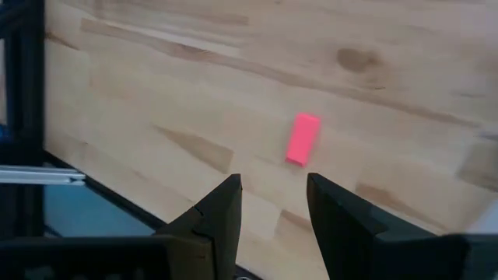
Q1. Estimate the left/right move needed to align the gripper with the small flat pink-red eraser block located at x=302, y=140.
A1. Right 3.4 centimeters

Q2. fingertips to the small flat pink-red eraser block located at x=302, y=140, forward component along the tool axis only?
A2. 12.6 centimeters

